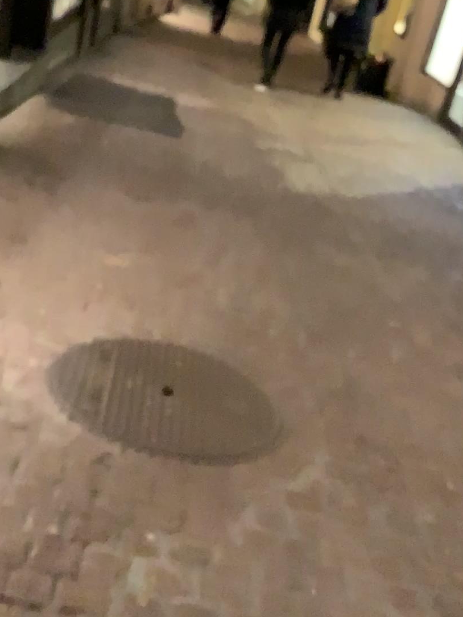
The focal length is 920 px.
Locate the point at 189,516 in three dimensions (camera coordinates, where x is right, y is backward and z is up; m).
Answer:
(-0.10, -2.17, -0.48)

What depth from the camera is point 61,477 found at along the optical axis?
2.17 metres

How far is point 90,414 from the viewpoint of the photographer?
251 centimetres

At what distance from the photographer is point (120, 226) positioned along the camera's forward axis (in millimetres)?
4159

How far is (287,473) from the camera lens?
8.08 feet

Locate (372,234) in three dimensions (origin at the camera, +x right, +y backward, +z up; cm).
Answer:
(76, -499, 40)

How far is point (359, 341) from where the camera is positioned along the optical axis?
11.6 feet

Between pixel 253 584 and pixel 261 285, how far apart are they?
2.00 m

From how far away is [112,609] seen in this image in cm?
180

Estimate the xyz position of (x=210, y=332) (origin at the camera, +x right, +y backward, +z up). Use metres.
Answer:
(-0.08, -3.27, -0.09)

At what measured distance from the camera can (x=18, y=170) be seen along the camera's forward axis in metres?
4.54

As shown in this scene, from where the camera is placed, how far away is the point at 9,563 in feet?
6.05

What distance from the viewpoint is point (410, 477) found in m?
2.61
